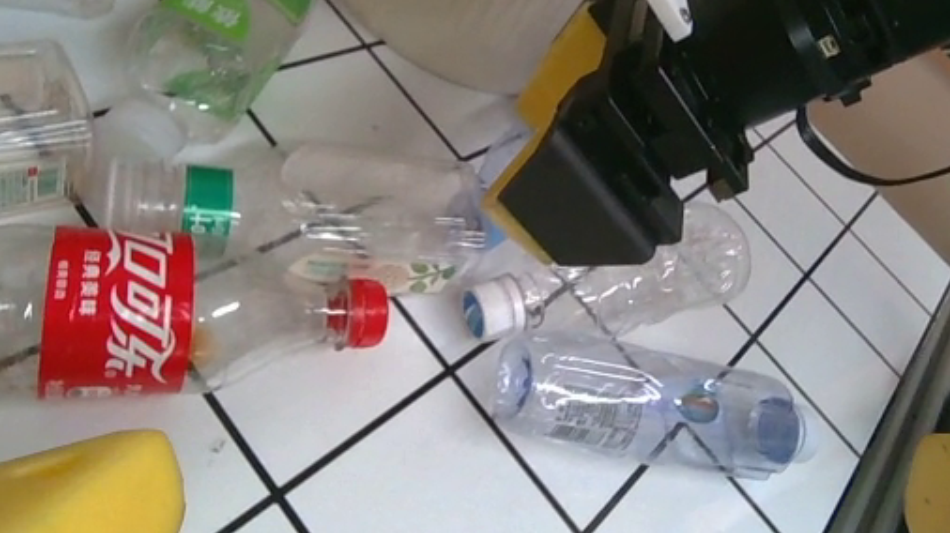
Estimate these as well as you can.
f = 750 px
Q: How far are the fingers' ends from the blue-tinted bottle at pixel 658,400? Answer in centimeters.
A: 27.3
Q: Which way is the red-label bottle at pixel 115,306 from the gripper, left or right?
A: left
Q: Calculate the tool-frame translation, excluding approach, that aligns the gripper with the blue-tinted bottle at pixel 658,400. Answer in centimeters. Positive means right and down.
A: (5.7, 17.0)
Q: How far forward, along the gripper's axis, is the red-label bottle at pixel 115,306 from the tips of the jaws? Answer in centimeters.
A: 13.7
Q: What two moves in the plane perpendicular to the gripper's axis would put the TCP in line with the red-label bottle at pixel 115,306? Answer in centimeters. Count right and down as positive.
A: (-14.4, 7.1)
